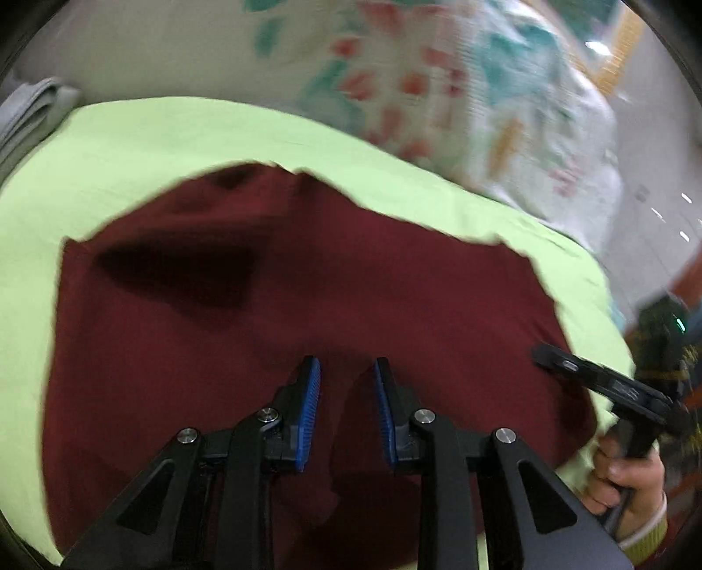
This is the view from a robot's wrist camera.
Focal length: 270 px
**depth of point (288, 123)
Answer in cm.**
24.4 centimetres

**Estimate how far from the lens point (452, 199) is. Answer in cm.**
33.2 centimetres

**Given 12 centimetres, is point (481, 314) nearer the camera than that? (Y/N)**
N

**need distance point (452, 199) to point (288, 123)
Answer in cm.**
23.1 centimetres

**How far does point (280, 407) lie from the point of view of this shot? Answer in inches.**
3.2 inches

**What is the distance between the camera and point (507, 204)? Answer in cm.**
41.7 centimetres

